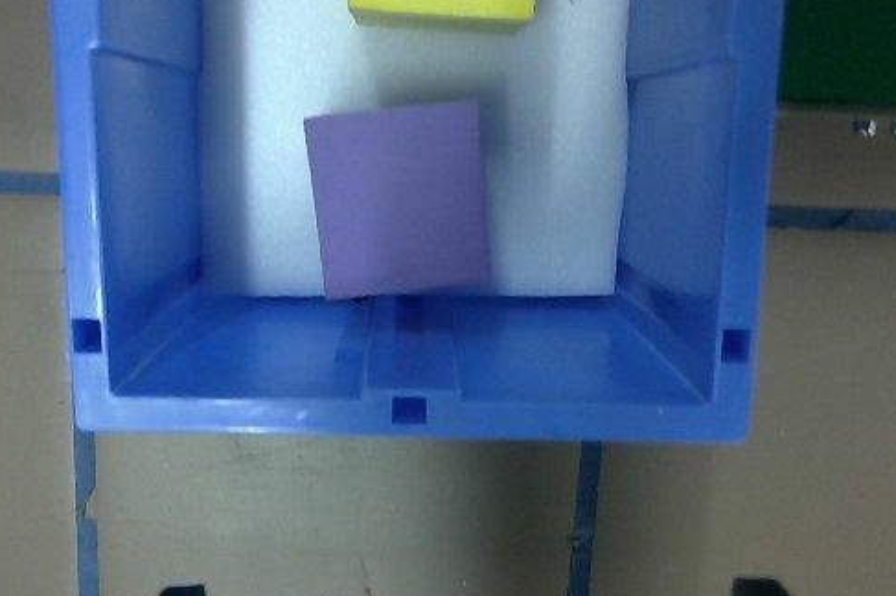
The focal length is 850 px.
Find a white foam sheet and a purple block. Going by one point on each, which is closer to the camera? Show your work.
White foam sheet: pixel (287, 52), depth ≈ 33.3 cm
Purple block: pixel (394, 171), depth ≈ 28.8 cm
Depths: 28.8 < 33.3
Answer: purple block
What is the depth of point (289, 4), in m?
0.33
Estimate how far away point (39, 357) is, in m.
0.39
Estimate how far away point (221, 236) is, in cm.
34.6
